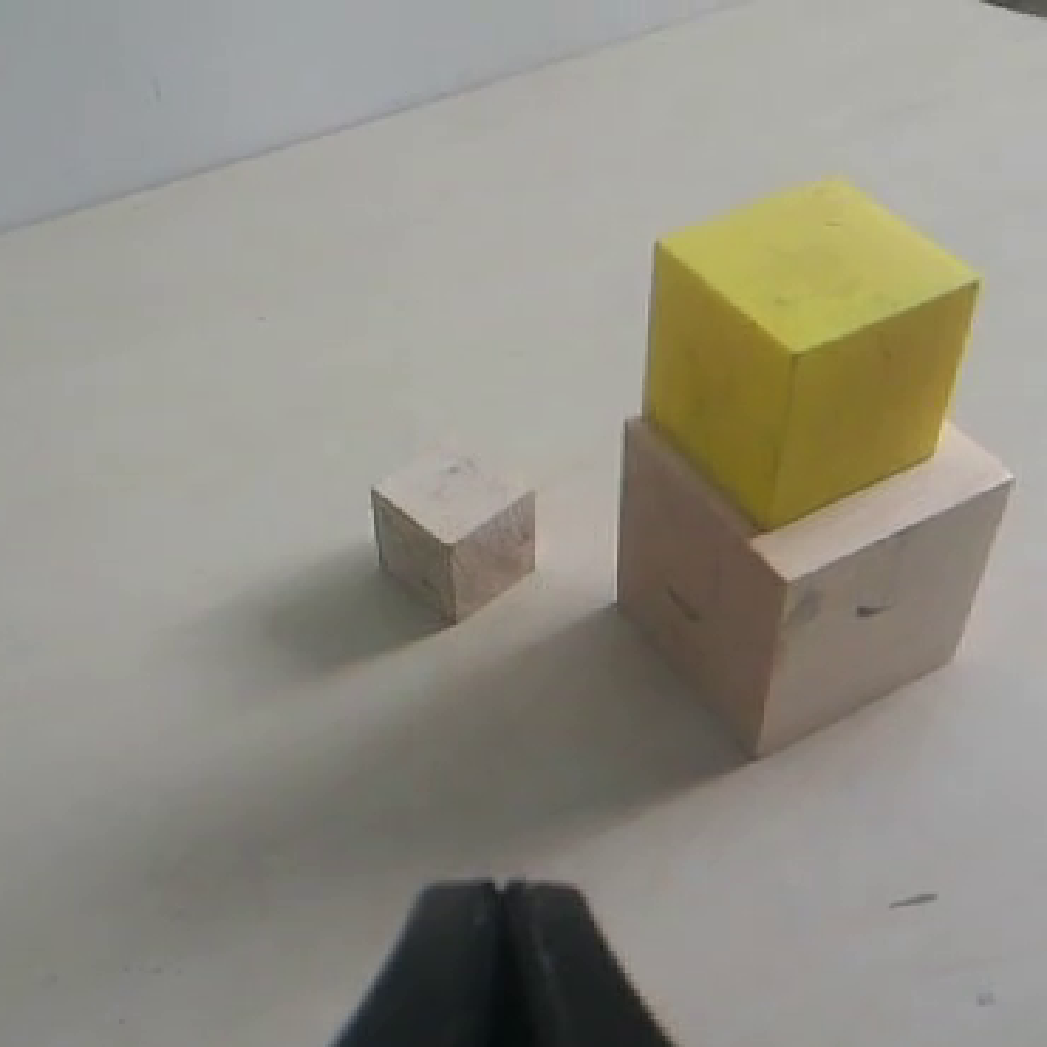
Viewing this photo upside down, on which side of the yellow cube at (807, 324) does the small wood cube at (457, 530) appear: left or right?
right
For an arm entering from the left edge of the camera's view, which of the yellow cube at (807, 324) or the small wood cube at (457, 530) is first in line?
the small wood cube
